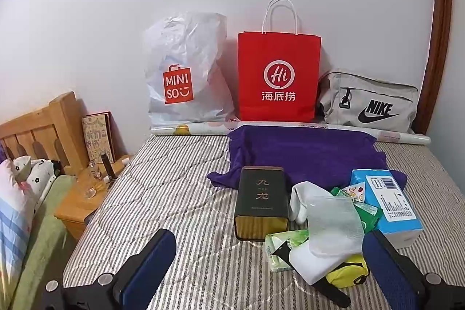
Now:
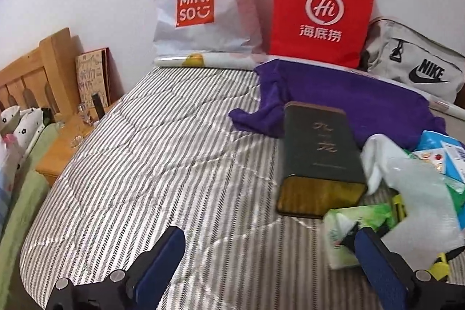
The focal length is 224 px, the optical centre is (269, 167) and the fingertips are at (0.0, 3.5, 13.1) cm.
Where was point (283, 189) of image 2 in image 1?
[237, 224]
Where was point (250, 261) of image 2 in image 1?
[220, 267]
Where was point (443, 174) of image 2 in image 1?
[362, 202]
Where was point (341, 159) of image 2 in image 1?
[270, 203]
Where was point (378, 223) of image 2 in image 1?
[302, 241]
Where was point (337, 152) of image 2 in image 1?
[268, 199]
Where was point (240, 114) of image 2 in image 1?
[215, 176]
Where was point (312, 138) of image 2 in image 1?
[254, 191]
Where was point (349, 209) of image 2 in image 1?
[281, 233]
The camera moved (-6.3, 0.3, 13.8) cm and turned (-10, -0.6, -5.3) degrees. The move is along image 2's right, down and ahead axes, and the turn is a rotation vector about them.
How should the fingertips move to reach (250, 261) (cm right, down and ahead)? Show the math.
In image 1: (220, 267)
Lens distortion: too large to triangulate
Estimated depth ≈ 18.9 cm
Right of the camera ≈ -1.8 cm
Down from the camera ≈ 8.5 cm
From the fingertips = (right, down, depth) − fingertips = (-1.8, 8.5, 18.9) − (0.0, 3.5, 13.1) = (-1.8, 5.0, 5.8) cm
Is that point where the fingertips would close? no
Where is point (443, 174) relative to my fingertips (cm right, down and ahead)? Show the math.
In image 1: (362, 202)
Lens distortion: too large to triangulate
Estimated depth ≈ 22.1 cm
Right of the camera ≈ 22.1 cm
Down from the camera ≈ 0.9 cm
From the fingertips = (right, down, depth) − fingertips = (22.1, 0.9, 22.1) − (0.0, 3.5, 13.1) = (22.1, -2.6, 9.0) cm
Is that point where the fingertips would close? no
